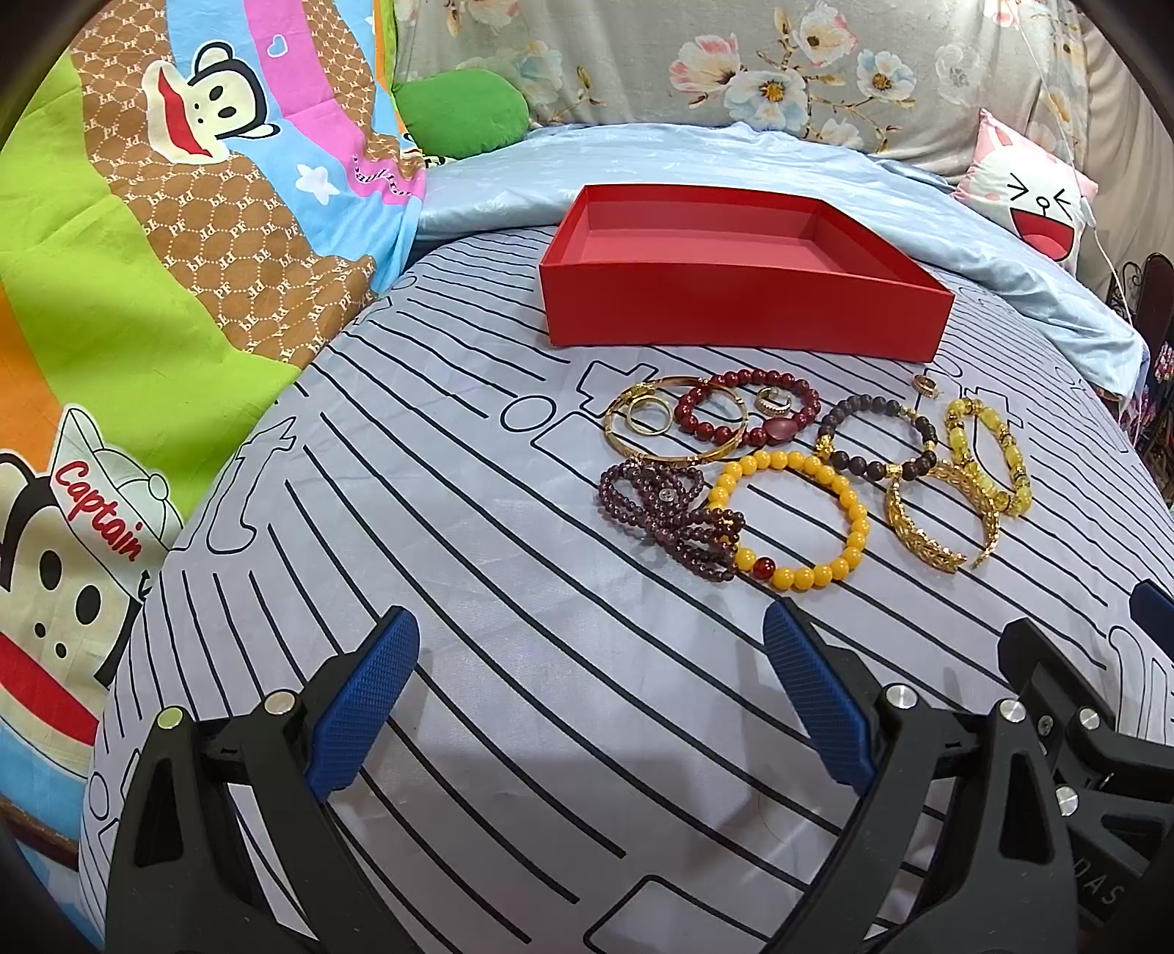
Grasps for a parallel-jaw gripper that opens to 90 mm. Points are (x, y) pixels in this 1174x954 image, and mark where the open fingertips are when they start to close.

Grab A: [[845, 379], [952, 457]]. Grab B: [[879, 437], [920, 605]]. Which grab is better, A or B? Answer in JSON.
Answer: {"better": "B", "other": "slips"}

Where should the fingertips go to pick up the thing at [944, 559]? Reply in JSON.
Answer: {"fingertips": [[790, 428], [954, 473]]}

